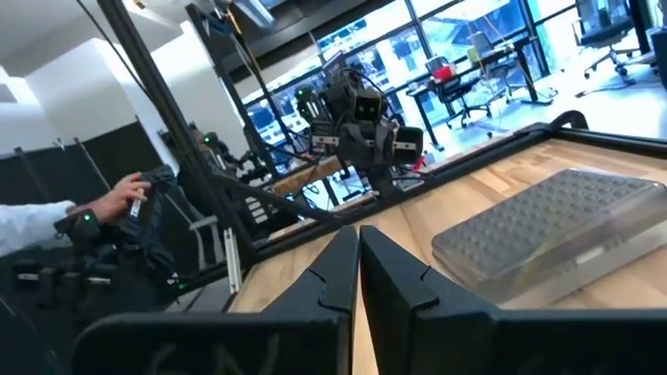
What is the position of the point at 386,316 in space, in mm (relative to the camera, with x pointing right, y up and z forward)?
(12, -29, 77)

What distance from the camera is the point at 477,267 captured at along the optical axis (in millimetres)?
330

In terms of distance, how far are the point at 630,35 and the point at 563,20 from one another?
27.55 inches

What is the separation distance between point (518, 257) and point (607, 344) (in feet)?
1.05

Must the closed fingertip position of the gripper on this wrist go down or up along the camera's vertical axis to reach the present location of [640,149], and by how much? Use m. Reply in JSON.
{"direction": "up", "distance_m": 0.074}

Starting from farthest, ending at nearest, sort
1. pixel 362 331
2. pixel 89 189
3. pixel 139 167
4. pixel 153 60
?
pixel 139 167, pixel 89 189, pixel 153 60, pixel 362 331

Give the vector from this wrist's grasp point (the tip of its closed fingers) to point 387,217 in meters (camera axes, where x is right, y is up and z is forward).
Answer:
(0.106, -0.046, 0.614)

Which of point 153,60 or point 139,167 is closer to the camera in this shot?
point 153,60

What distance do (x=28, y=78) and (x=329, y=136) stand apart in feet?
12.11

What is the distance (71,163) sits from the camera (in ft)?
8.93

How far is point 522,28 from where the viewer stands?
403.5 centimetres

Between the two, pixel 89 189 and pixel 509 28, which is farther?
pixel 509 28

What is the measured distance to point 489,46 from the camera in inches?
160.69

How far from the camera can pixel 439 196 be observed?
2.294 feet

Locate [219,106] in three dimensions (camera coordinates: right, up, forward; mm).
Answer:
(-1212, 861, 3650)

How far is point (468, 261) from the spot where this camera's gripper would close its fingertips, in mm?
273

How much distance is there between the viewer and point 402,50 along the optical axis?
416.0 cm

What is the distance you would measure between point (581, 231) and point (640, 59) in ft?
14.34

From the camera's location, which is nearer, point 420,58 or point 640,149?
point 640,149

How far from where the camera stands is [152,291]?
0.80m

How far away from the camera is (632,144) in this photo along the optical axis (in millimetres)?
511

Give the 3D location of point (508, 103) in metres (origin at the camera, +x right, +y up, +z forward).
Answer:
(2.156, 1.021, 4.144)

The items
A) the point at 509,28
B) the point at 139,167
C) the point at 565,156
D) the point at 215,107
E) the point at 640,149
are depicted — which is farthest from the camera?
the point at 509,28

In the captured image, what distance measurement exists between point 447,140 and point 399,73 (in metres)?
1.03

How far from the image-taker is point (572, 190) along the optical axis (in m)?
0.38

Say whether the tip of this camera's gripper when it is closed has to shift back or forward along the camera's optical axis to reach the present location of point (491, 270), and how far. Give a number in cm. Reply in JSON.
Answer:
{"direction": "forward", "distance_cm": 20.7}

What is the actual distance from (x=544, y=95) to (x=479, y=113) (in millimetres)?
727
